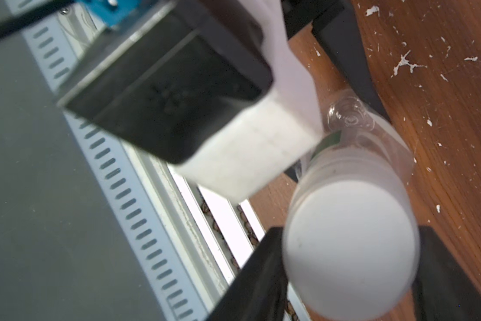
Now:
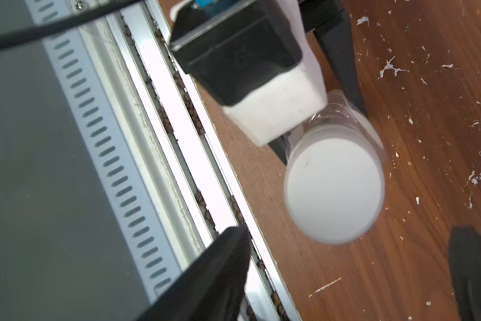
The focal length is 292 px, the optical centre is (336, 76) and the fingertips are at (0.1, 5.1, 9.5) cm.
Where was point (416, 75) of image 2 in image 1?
[435, 71]
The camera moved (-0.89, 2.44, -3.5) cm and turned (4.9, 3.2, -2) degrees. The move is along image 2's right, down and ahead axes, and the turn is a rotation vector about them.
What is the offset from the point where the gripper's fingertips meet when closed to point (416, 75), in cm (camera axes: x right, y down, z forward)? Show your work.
Same point in image 1: (435, 71)
Lens distortion: small
Without the rotation = (435, 71) rotated by (-4.9, -3.2, 2) degrees = (417, 99)
Shift in y = 99 - 75 = 24 px
Pixels from centre = 99 - 76 = 23 px
Depth = (focal length * move down - pixels from centre * move ahead) / shift = (292 * 2.44 - 23 * (-3.5)) / 24 = (712.48 - (-80.5)) / 24 = 792.98 / 24 = 33.0 cm
Right of the camera = (x - centre x) * depth / focal length = (416 - 336) * 33.0 / 292 = 9.0 cm
Down from the camera = (y - centre y) * depth / focal length = (75 - 76) * 33.0 / 292 = -0.1 cm
From the fingertips = (right, down, depth) - fingertips = (9.0, -0.1, 33.0) - (0.1, 5.1, 9.5) = (8.9, -5.2, 23.5) cm
Between the fingers? no
